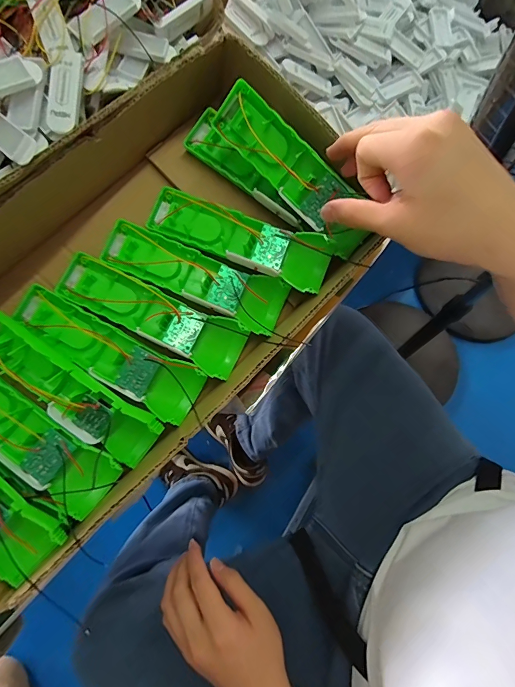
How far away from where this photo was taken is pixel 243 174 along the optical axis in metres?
0.345

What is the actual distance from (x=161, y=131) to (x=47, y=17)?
10.7 cm

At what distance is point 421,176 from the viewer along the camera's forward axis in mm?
217

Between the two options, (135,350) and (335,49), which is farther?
(335,49)

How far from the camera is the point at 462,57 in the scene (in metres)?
0.426

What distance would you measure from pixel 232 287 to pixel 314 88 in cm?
23.2

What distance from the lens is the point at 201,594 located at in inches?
12.99

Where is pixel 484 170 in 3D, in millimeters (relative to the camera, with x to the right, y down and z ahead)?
(129, -98, 213)

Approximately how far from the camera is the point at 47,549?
25.7 cm

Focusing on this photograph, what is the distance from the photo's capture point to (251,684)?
306 mm

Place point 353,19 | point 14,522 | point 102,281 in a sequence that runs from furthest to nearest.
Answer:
point 353,19 > point 102,281 > point 14,522

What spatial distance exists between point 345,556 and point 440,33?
0.603 metres

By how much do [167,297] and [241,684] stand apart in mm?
325

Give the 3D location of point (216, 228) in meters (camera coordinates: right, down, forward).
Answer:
(-0.037, -0.103, 0.337)

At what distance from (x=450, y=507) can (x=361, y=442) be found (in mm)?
147

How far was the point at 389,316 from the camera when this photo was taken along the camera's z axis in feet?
3.519

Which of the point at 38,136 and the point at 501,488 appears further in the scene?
the point at 501,488

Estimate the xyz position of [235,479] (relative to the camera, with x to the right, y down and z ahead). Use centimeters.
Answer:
(-5.8, 35.3, 97.7)

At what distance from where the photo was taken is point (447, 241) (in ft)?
0.762

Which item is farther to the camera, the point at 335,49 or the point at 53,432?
the point at 335,49

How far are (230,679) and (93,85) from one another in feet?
1.576

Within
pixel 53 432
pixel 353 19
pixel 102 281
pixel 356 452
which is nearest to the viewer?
pixel 53 432

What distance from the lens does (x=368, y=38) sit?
389 mm
